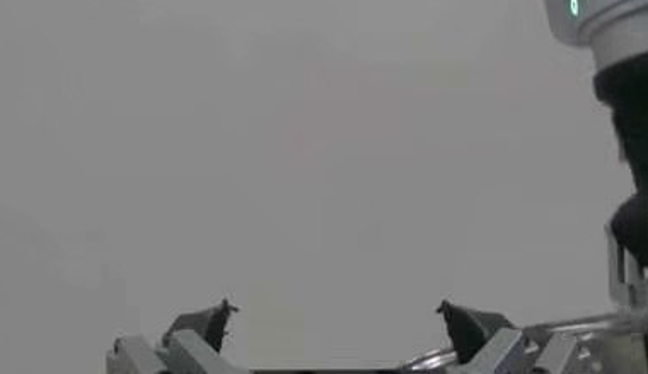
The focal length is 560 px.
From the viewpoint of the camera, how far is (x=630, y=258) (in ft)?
0.860

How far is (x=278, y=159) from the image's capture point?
681 mm

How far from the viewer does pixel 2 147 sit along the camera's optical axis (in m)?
0.627

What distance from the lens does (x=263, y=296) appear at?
662 mm

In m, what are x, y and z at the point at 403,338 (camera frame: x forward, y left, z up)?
(0.681, -0.095, -0.183)

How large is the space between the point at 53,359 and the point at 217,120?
32.9 centimetres

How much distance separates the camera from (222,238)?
0.661m

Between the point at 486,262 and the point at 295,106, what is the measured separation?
1.001ft

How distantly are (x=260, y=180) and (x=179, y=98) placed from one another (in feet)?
0.450

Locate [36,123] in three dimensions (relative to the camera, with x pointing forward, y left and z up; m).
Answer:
(0.635, 0.333, 0.073)

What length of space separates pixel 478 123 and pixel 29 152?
21.46 inches

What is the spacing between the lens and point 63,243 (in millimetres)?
630

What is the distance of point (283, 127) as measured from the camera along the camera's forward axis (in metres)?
0.686

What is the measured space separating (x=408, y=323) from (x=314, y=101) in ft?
0.963

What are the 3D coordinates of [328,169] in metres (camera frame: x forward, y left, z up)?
(0.689, -0.005, 0.021)

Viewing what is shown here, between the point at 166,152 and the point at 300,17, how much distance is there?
0.237 meters

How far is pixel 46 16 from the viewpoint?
0.647 meters

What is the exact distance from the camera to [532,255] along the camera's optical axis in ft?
2.335
